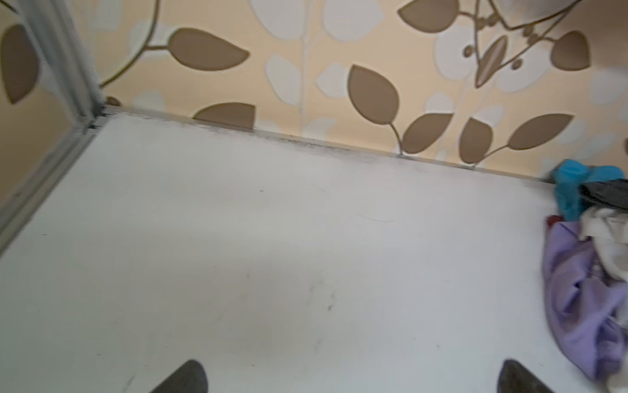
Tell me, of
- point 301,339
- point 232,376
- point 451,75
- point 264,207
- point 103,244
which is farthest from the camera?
point 451,75

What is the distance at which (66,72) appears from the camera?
0.459 m

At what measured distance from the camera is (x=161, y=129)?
469mm

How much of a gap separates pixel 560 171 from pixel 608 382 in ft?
1.281

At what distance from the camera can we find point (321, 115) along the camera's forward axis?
50.0 centimetres

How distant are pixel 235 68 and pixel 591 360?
0.591m

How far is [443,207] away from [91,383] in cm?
45.3

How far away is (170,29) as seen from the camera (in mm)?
434

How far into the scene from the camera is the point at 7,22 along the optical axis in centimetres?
39.4

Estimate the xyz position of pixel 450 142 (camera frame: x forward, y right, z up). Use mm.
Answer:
(529, 260, 95)

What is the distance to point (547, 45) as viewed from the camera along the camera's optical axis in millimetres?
408

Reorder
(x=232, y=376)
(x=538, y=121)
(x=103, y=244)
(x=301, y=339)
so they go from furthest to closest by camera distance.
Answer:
(x=538, y=121), (x=103, y=244), (x=301, y=339), (x=232, y=376)

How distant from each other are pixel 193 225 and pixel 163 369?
0.147 meters

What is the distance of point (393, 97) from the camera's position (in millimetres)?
475

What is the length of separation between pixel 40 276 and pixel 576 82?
743mm

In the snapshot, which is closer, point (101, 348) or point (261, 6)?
point (101, 348)

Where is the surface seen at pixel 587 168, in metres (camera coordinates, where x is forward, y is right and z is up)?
(0.524, 0.554, 0.053)

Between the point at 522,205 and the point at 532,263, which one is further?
the point at 522,205

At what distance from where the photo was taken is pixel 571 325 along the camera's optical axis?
0.315 m

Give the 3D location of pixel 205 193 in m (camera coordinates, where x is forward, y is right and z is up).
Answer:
(0.401, -0.137, 0.002)

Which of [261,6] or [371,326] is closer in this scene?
[371,326]

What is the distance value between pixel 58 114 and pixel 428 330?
562 mm

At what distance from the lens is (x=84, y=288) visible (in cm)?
30.5
